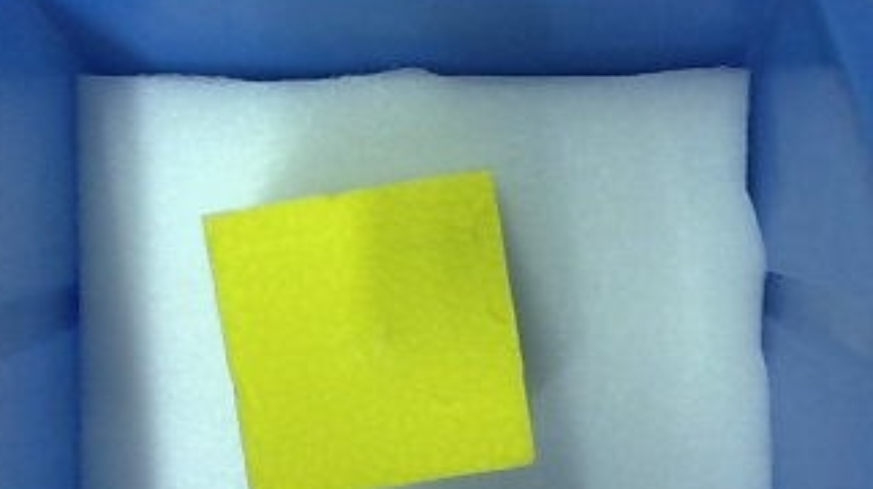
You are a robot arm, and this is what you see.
The distance from the camera to the yellow block is 10 inches.
Edge to edge, the yellow block spans 2 inches.
